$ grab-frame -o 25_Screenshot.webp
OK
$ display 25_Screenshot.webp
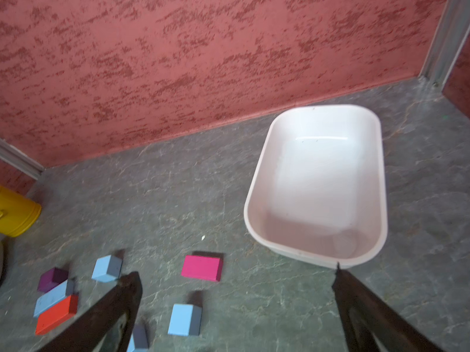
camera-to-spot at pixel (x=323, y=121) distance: 35.6 cm
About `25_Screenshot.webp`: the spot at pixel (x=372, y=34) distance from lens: 37.2 cm
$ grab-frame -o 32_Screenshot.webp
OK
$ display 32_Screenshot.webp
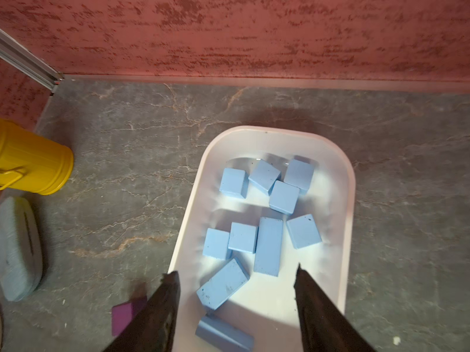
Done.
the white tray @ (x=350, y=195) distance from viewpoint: 18.8 cm
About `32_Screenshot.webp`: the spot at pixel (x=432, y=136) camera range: 24.4 cm
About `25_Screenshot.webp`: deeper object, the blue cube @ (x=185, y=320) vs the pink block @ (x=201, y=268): the pink block
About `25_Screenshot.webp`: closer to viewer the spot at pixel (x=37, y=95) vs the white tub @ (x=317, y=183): the white tub @ (x=317, y=183)
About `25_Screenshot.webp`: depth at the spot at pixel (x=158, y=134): 58.1 cm
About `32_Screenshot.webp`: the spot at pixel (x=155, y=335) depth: 7.0 cm
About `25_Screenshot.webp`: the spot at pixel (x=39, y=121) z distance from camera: 56.4 cm
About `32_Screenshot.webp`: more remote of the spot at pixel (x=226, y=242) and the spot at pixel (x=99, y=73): the spot at pixel (x=99, y=73)
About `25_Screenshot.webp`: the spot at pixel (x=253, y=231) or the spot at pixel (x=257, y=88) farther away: the spot at pixel (x=257, y=88)
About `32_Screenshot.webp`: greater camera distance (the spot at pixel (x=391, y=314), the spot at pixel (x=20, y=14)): the spot at pixel (x=20, y=14)
